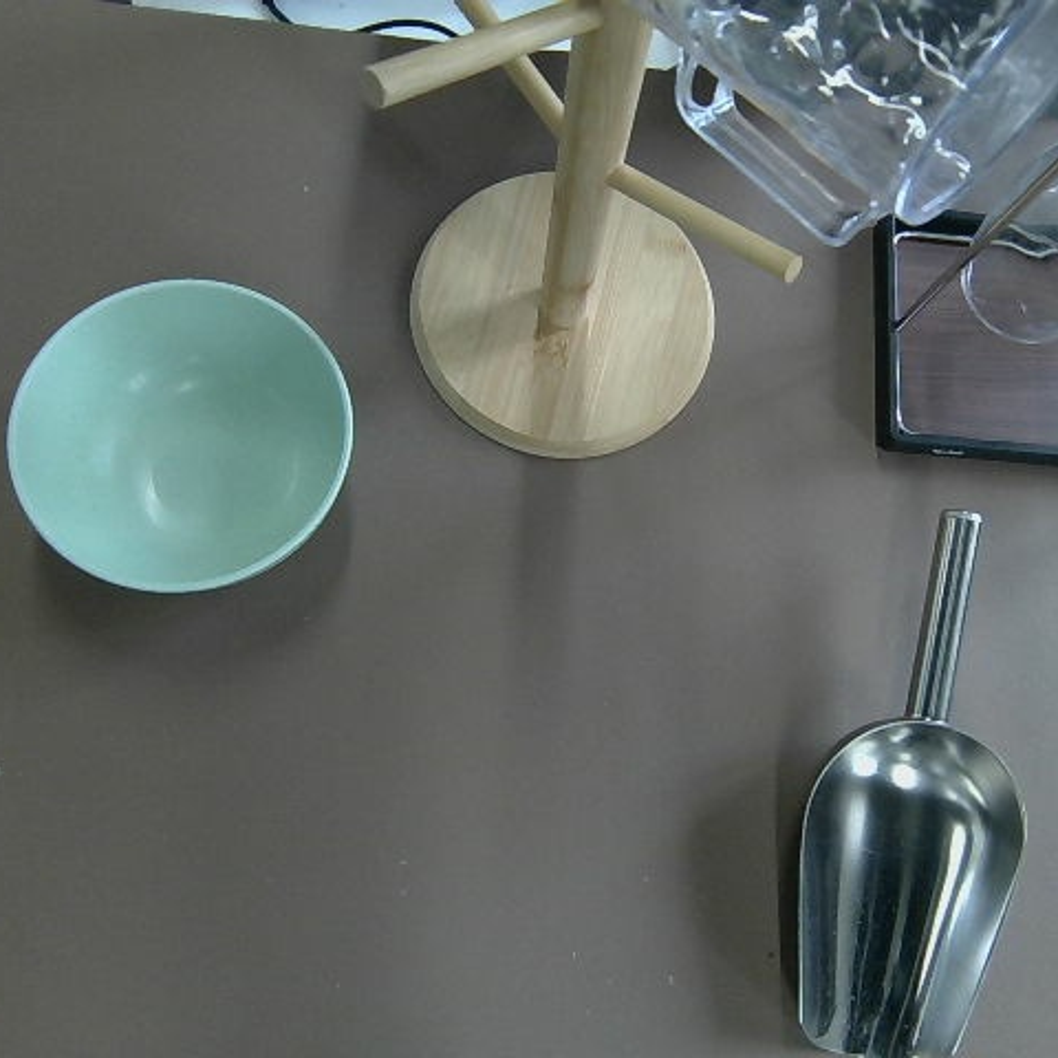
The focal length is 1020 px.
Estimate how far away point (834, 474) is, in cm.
51.0
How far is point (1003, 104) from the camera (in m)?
0.236
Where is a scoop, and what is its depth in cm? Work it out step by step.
Pixel: (911, 862)
Edge pixels: (815, 781), (1017, 788)
Apparent size = sqrt((1017 - 815)^2 + (788 - 781)^2) = 202 px
Actual size: about 8.5 cm
Depth = focal length * actual size / apparent size = 1020 * 8.5 / 202 = 42.9 cm
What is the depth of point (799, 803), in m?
0.467
